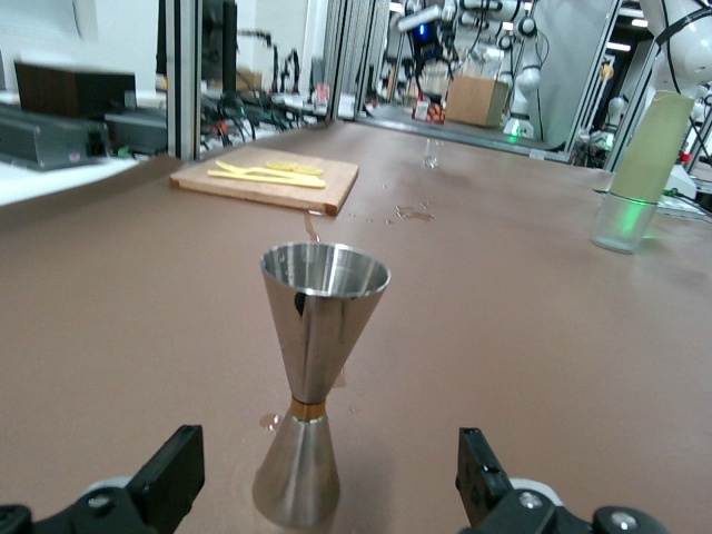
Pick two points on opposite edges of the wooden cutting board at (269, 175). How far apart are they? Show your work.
Actual size ≈ 24.2 cm
Endpoints: (197, 163), (349, 190)
Size in pixels = √((349 - 197)² + (190 - 163)²) = 154 px
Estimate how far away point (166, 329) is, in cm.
29.9
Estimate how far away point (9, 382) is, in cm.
23.2
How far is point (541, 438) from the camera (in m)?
0.26
